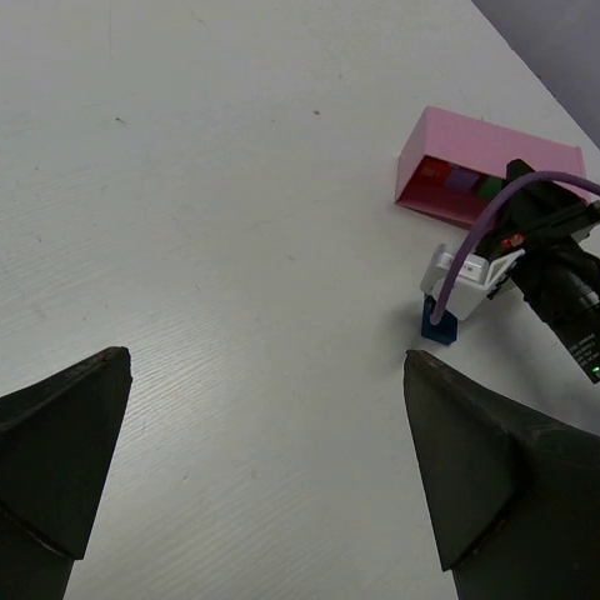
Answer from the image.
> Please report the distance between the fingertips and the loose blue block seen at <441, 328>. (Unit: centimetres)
33 cm
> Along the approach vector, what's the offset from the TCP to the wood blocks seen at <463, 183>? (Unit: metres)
0.31 m
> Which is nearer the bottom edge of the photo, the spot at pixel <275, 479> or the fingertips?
The spot at pixel <275, 479>
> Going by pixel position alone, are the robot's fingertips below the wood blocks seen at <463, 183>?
Yes
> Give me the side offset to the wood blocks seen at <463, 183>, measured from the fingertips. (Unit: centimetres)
Right: 18 cm
